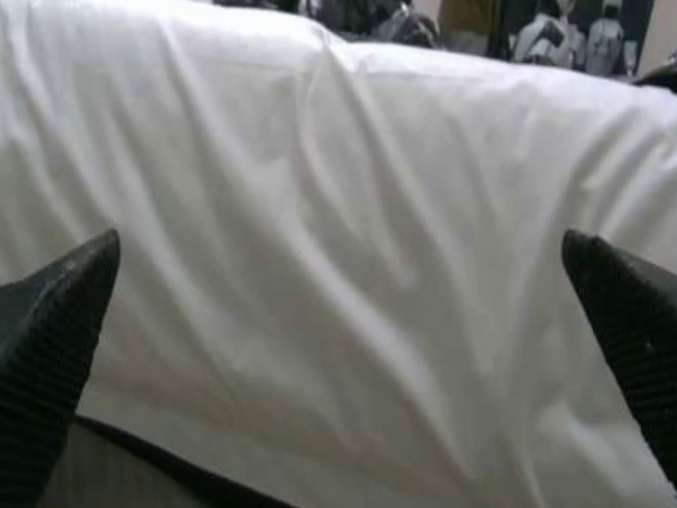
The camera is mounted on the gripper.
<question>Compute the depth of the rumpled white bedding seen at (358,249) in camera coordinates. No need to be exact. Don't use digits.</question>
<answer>Thirty-four centimetres.</answer>
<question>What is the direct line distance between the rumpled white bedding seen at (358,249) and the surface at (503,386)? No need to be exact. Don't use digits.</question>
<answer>Twelve centimetres.</answer>
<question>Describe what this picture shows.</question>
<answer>A large piece of creased white fabric fills most of the view between two dark, ridged gripper fingers, with some blurry black, white and brown items behind its top edge.</answer>
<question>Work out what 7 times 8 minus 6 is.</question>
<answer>The result is 50.</answer>
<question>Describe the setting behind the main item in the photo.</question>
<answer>It looks like an indoor space with a cluttered background of dark and white items near a pale wall.</answer>
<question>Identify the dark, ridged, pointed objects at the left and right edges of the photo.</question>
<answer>They are the fingers of a gripper.</answer>
